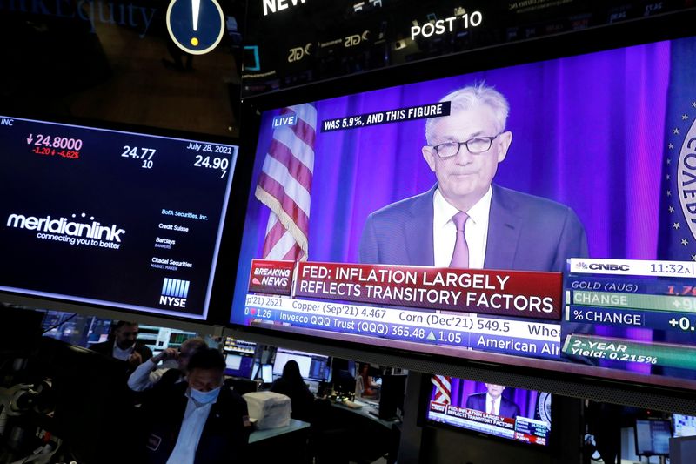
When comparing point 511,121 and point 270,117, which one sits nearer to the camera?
point 511,121

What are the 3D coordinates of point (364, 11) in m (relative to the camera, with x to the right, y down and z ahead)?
(0.06, -0.85, 1.61)

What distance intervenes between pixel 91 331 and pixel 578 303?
5.71 meters

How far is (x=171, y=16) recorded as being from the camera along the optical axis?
2.22 metres

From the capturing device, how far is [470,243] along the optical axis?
4.67 feet

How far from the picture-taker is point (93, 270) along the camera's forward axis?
1.93 meters

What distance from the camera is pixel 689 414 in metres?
1.03

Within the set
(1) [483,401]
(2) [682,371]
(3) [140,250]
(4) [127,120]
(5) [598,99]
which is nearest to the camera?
(2) [682,371]

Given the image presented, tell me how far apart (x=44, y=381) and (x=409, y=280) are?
5.64ft

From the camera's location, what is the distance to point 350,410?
449 cm

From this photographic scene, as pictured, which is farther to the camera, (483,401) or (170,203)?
(170,203)

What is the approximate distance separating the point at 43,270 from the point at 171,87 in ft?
6.76

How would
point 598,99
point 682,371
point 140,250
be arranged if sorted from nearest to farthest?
point 682,371
point 598,99
point 140,250

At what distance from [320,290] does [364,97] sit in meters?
0.84

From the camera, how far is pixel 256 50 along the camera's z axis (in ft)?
6.11

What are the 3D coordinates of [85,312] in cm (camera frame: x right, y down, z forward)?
(-119, 37, 189)

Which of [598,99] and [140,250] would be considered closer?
[598,99]

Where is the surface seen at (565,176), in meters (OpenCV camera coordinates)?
(0.68, -0.17, 1.31)

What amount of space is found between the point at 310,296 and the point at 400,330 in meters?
0.40

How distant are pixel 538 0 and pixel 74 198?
2.11 metres

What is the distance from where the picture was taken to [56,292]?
1.91 m

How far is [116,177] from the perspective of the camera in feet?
6.61

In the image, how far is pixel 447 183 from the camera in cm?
151
